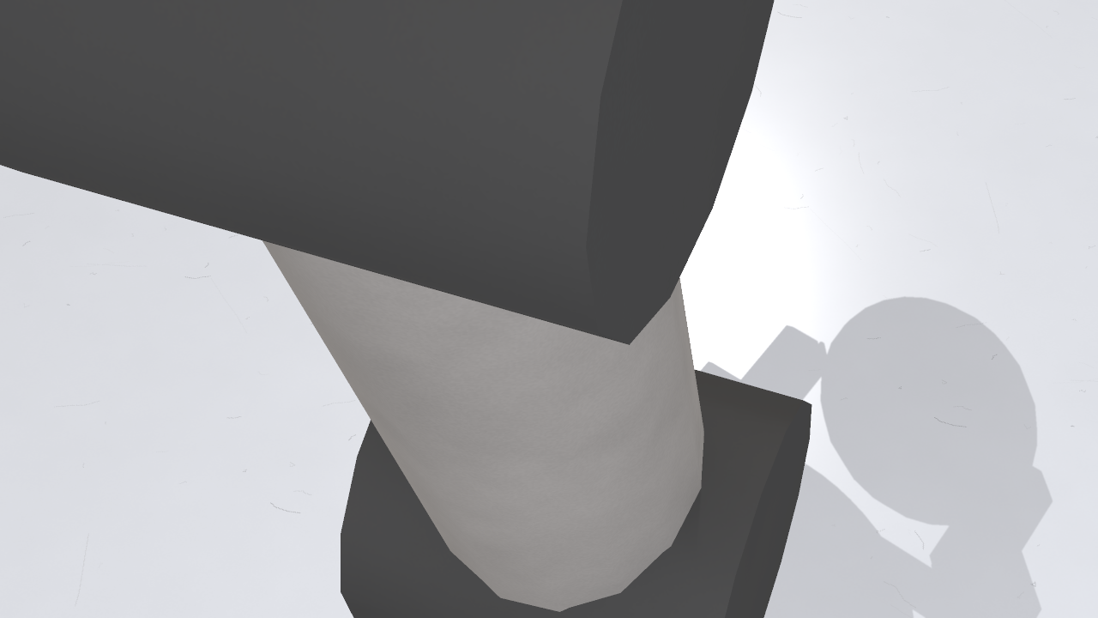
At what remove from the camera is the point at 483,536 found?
0.41m

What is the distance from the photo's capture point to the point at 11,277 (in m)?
0.78

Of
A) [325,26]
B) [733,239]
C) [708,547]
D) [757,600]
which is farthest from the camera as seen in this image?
[733,239]

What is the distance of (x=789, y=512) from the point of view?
1.681 ft

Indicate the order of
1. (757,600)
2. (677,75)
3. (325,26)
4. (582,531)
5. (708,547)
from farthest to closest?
(757,600) → (708,547) → (582,531) → (677,75) → (325,26)

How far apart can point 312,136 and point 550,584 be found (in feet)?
0.73

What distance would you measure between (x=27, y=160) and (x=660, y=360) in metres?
0.14

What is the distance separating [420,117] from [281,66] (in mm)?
19

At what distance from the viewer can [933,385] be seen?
731mm

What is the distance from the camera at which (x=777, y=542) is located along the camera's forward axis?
0.50 meters

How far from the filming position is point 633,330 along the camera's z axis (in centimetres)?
25.8

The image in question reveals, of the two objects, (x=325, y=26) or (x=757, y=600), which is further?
(x=757, y=600)

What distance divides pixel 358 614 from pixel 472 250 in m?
0.28

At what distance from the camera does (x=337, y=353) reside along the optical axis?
33.9 cm

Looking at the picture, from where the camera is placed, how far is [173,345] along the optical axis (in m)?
0.75

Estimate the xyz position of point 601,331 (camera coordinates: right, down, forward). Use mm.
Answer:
(7, 3, 240)

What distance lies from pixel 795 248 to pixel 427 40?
583 mm

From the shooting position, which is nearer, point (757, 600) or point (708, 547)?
point (708, 547)

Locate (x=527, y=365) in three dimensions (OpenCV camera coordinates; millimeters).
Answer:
(-4, 10, 317)

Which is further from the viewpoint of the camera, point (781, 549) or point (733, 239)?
point (733, 239)

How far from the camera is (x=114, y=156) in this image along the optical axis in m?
0.25

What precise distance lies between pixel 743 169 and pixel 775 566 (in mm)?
332

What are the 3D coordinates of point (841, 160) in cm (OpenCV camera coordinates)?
(13.0, -6.6, 82.2)
